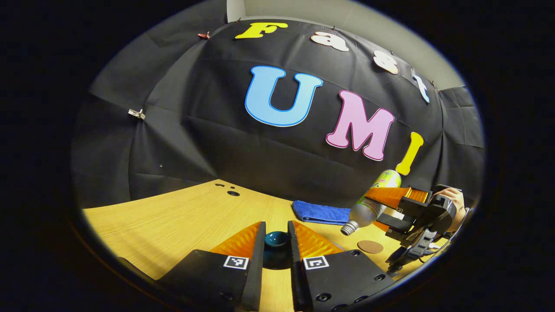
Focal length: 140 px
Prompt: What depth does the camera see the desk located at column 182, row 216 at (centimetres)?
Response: Approx. 23.2 cm.

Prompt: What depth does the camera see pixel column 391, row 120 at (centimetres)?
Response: Approx. 54.3 cm.

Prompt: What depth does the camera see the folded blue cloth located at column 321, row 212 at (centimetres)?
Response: Approx. 48.9 cm.

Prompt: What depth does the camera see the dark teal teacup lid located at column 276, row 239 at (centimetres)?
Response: Approx. 10.8 cm.

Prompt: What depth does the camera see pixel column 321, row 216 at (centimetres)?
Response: Approx. 45.5 cm.

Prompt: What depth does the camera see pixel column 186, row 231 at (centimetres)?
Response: Approx. 19.2 cm.

